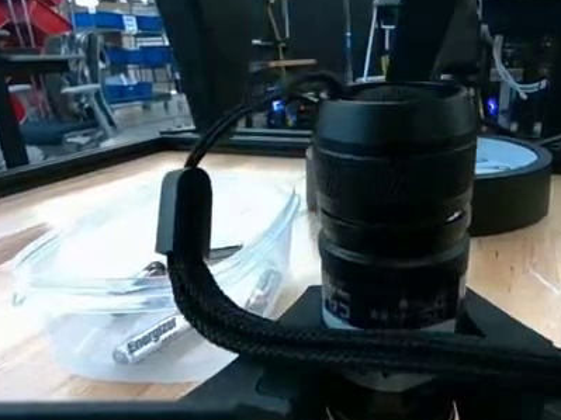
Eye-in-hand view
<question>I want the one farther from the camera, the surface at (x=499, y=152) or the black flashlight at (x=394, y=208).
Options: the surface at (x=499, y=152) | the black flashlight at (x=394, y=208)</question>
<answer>the surface at (x=499, y=152)</answer>
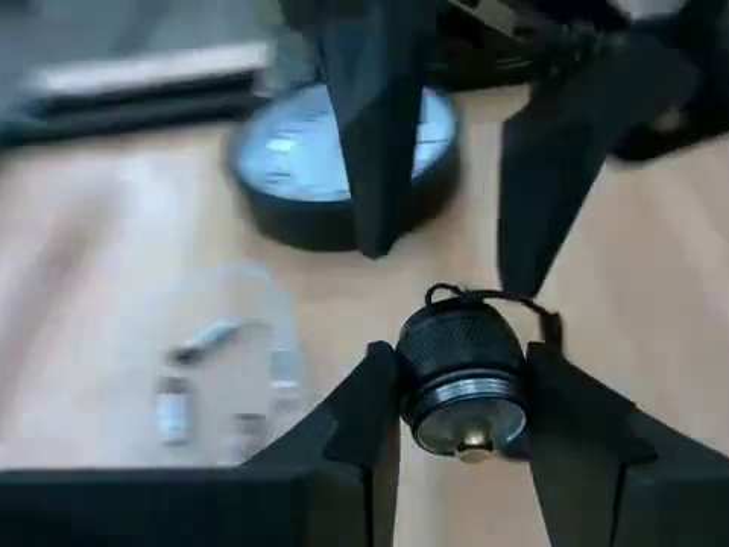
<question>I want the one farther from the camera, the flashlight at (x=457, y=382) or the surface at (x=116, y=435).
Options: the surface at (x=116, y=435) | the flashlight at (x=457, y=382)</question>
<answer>the surface at (x=116, y=435)</answer>
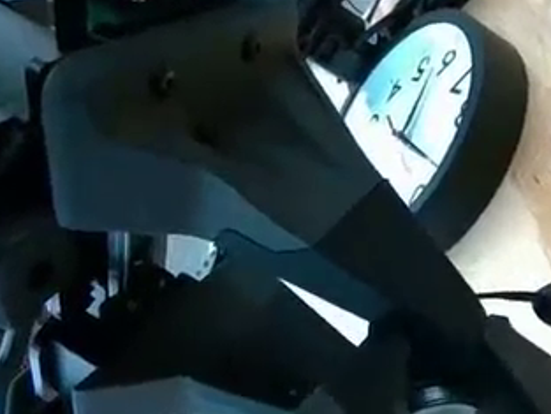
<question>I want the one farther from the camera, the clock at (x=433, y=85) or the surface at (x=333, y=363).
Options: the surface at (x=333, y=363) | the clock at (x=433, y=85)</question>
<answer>the clock at (x=433, y=85)</answer>
